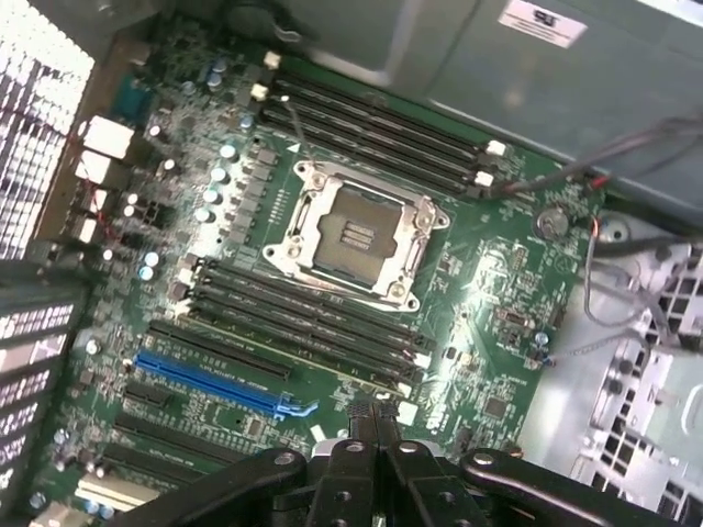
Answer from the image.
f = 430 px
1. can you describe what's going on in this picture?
the camera is looking down into an open computer case with a green motherboard inside. there's a metal-framed cpu socket with banks of black memory slots on either side, plus a blue expansion slot and some loose cables. a black gripper reaches in from the bottom edge.
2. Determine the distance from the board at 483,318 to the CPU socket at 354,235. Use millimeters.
98
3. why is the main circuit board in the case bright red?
it isn't red, the circuit board is green.
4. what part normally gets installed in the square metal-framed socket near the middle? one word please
processor
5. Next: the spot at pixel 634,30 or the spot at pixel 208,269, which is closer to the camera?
spot at pixel 634,30
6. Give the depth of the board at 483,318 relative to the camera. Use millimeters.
276
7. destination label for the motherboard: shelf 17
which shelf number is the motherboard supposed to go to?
shelf 17
